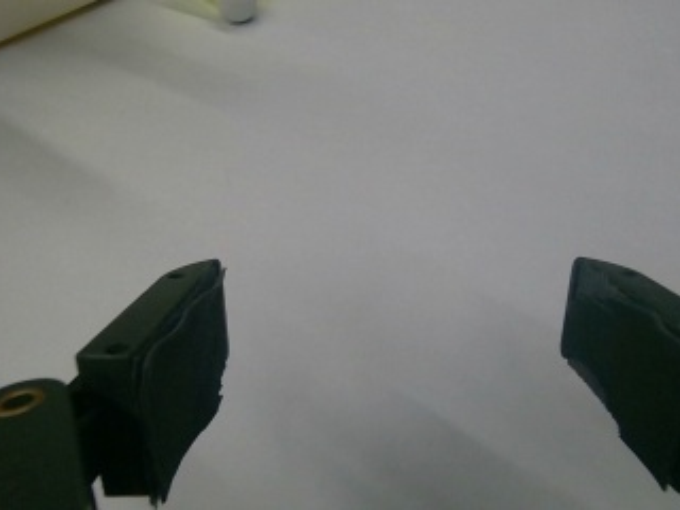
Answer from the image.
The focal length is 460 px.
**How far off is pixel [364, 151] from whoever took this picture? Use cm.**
21.0

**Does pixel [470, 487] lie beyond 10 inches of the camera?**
nope

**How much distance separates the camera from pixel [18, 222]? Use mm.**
197

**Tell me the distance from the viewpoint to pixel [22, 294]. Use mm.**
172

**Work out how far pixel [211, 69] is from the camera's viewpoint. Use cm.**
27.1

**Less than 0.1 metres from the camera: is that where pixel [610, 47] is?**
nope

